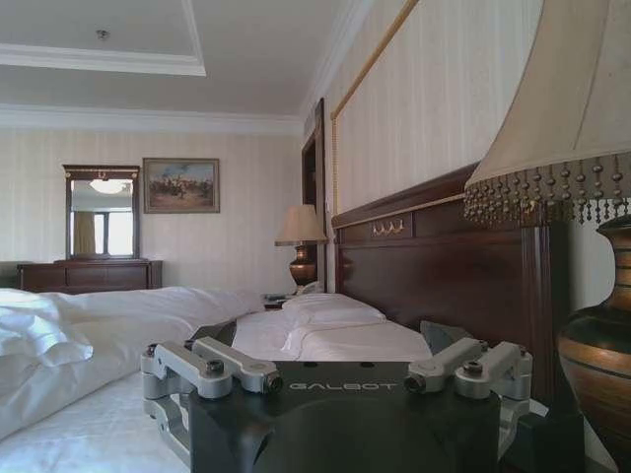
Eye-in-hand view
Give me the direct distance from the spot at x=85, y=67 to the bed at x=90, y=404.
3.074 m
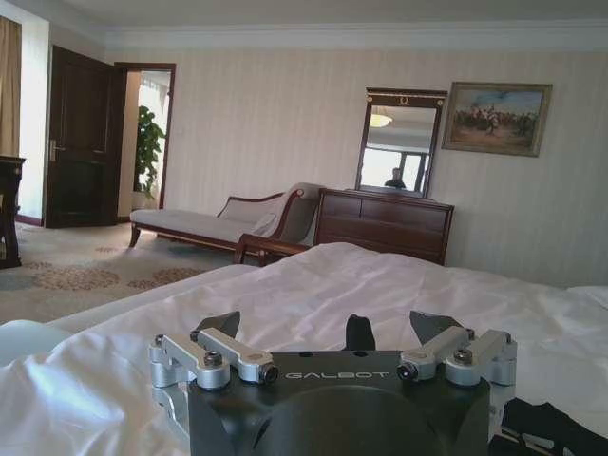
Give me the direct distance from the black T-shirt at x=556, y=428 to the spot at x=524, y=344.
0.313 m
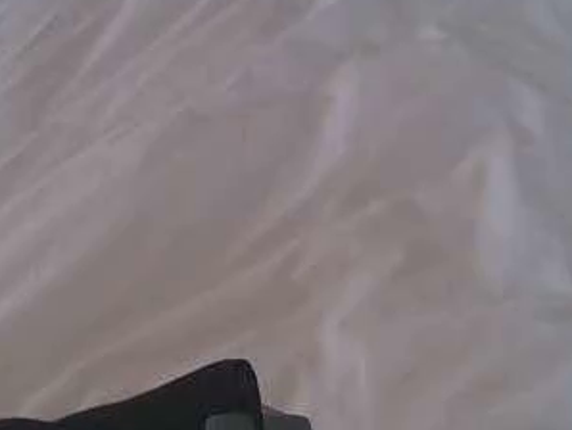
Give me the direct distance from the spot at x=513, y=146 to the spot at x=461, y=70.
0.109 m
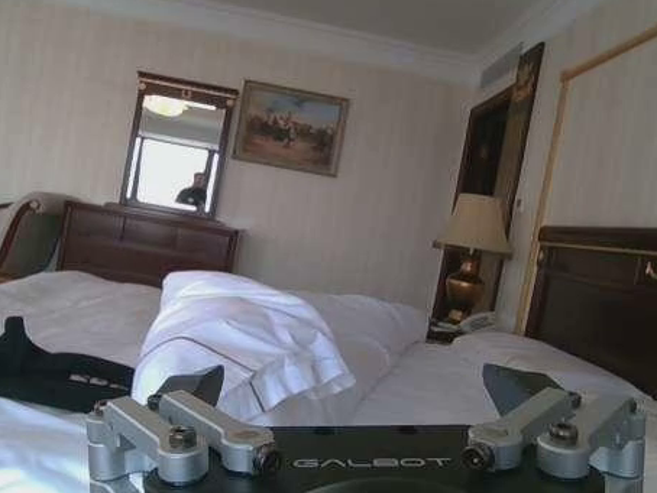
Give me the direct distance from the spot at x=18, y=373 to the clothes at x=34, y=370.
0.048 m
